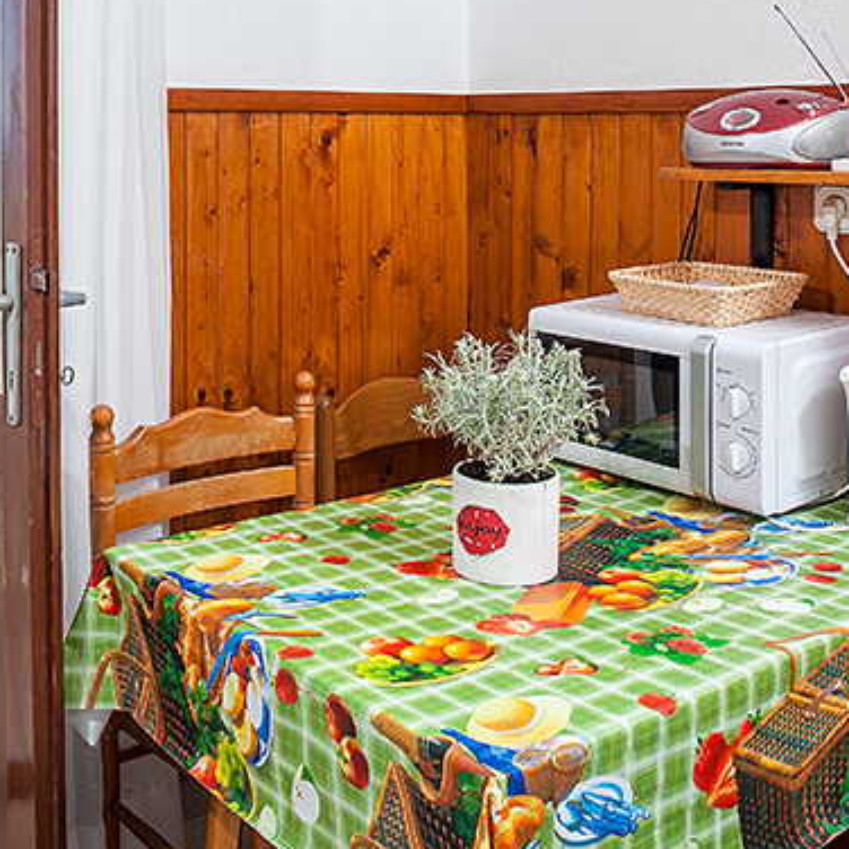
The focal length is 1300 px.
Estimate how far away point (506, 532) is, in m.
1.613
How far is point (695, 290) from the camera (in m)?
1.973
